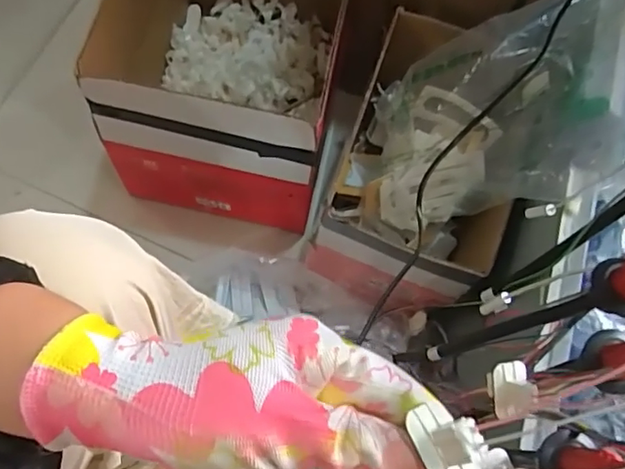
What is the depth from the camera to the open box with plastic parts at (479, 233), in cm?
60.9
